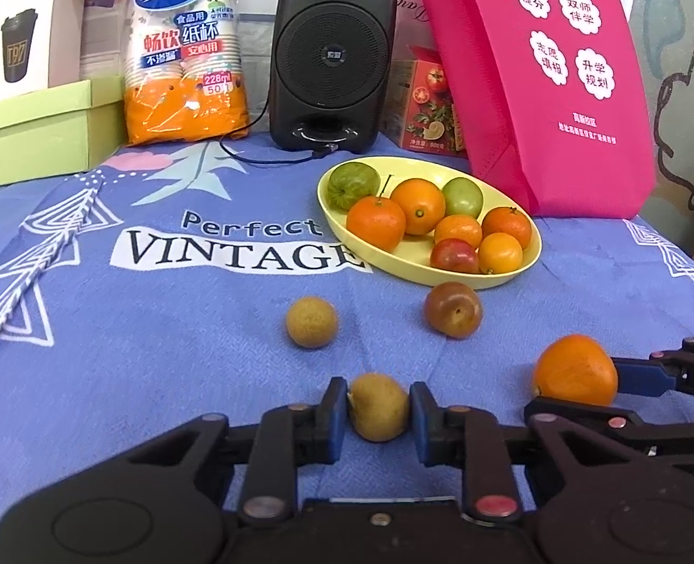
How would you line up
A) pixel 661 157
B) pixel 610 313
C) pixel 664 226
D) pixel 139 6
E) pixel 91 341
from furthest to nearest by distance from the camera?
1. pixel 664 226
2. pixel 661 157
3. pixel 139 6
4. pixel 610 313
5. pixel 91 341

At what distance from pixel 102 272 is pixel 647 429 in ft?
0.920

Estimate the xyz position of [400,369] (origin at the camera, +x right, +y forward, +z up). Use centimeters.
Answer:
(2.5, 18.5, -4.2)

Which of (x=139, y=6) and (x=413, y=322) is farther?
(x=139, y=6)

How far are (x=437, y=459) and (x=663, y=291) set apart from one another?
330mm

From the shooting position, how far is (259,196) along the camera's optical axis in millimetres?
318

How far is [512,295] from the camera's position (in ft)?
0.816

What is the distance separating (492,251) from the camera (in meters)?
0.257

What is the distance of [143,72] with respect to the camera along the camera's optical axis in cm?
34.9

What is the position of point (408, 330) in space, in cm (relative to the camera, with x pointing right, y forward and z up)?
(3.3, 21.0, -2.6)

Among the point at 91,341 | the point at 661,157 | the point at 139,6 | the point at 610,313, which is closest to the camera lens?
the point at 91,341

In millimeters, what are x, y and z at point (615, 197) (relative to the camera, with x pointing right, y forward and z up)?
(326, 397, 108)

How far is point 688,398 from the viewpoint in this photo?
0.548ft

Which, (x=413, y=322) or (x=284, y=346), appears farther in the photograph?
(x=413, y=322)

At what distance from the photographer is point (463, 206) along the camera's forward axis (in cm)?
29.3

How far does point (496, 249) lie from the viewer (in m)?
0.256

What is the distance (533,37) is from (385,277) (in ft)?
1.129

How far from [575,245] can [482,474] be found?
327 mm

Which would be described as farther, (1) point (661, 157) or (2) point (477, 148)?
(1) point (661, 157)

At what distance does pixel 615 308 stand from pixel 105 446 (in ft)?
1.077

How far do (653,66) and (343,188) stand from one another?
29.35 inches

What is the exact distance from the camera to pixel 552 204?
1.145ft

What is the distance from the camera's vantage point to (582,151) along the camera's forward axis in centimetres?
37.2
